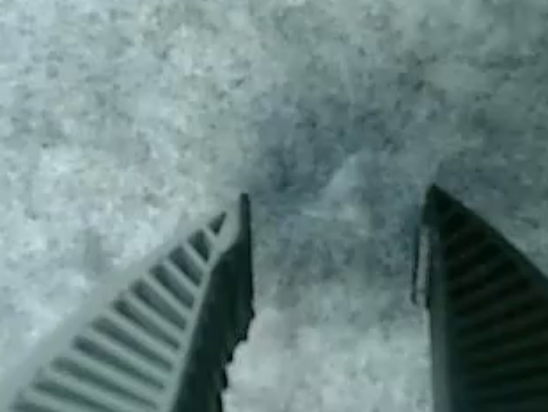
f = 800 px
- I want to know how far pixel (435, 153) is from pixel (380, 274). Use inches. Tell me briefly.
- Looks like 0.8 inches.
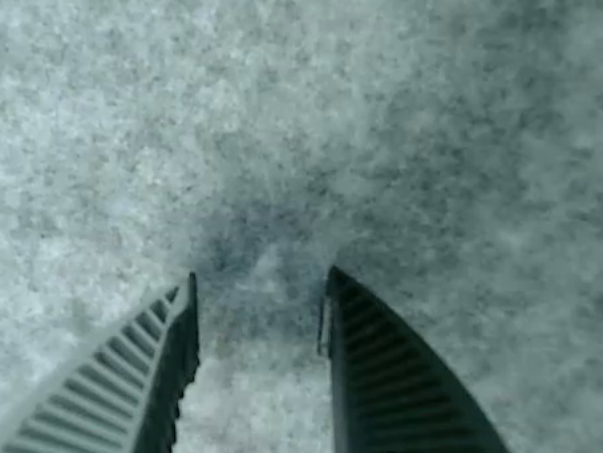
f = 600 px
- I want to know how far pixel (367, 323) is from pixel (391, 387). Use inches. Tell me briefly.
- Looks like 0.6 inches.
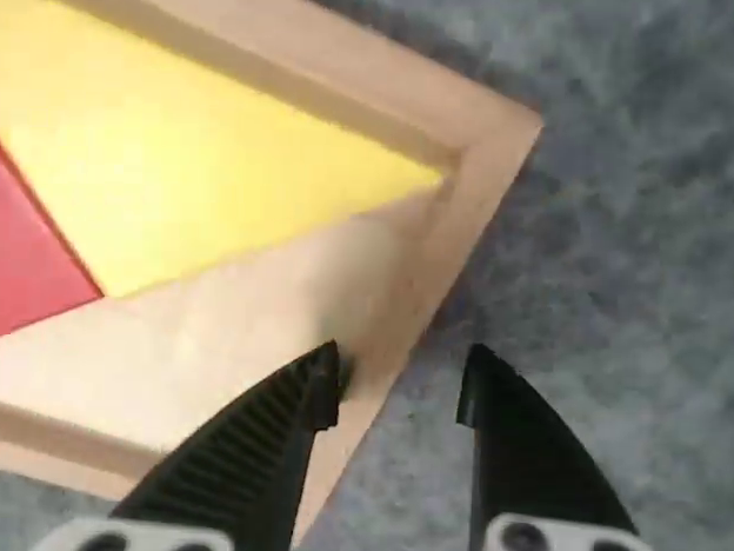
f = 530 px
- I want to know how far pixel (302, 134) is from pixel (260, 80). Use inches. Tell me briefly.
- Looks like 0.4 inches.
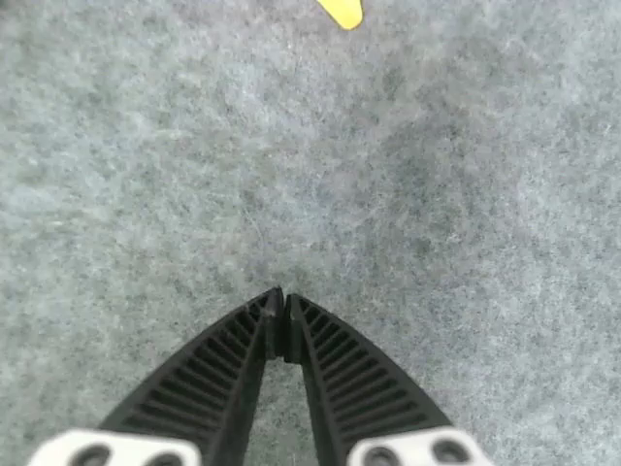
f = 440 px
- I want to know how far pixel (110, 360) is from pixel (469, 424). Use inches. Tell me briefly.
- Looks like 4.6 inches.
